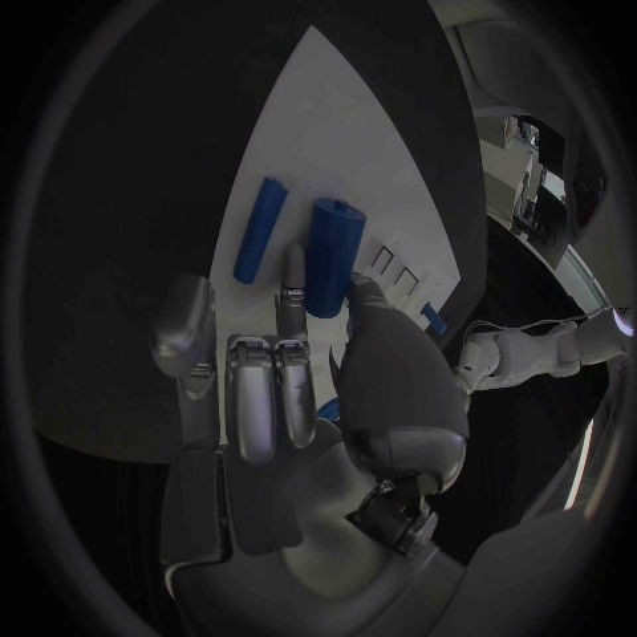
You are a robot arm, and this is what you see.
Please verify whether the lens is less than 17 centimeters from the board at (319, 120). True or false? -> true
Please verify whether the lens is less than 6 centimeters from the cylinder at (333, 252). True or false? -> false
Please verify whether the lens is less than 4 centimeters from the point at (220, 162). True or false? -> false
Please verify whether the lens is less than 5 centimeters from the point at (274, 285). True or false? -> false
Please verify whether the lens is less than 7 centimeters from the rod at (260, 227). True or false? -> false
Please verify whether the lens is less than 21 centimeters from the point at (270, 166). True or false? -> true
